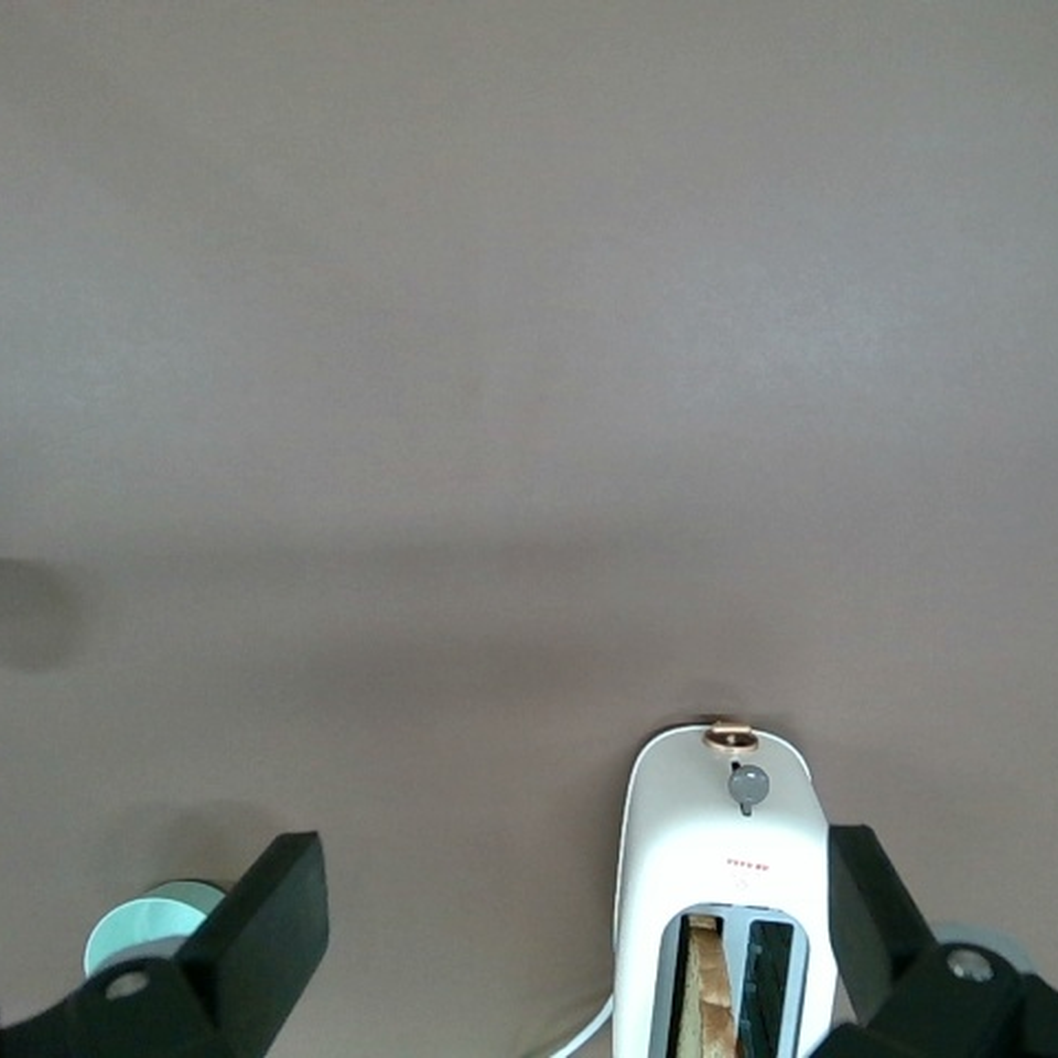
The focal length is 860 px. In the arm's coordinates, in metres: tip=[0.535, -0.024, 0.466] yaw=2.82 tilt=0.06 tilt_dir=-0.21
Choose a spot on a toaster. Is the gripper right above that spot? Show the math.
Toaster: at (728, 869)
Going straight down, the gripper lands at: (649, 533)
Error right in the picture ≈ 0.049 m
Error up in the picture ≈ -0.181 m
Picture right, in the arm's axes = (cos(yaw), sin(yaw)) = (cos(2.82), sin(2.82)) = (-0.949, 0.316)
Picture up, in the arm's axes = (-sin(yaw), cos(yaw)) = (-0.316, -0.949)
Move = error right × picture right + error up × picture up = 0.049 × (-0.949, 0.316) + (-0.181) × (-0.316, -0.949) = (0.011, 0.187) m
Target = tip + move = (0.535, -0.024) + (0.011, 0.187) = (0.546, 0.163) m
Length of the move = √(0.011² + 0.187²) = 0.187 m
Lined up (within 0.02 m)? 0.187 ≥ 0.02, so no
